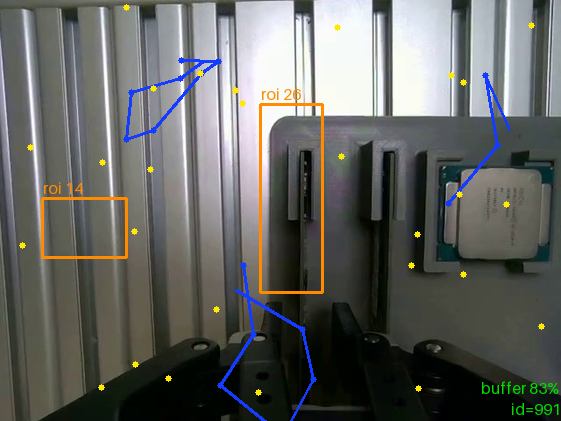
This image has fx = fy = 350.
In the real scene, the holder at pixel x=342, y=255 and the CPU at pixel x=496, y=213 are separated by 73mm, point to point.
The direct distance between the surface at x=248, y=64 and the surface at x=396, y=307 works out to 146mm.
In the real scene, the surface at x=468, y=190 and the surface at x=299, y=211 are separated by 79mm, point to point.
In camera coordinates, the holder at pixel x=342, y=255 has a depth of 174mm.
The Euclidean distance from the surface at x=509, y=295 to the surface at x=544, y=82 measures 111mm.
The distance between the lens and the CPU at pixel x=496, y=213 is 158mm.
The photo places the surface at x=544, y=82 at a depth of 176mm.
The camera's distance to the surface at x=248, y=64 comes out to 177mm.
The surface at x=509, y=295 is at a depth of 174mm.
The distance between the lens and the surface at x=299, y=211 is 155mm.
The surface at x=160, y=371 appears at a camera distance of 87mm.
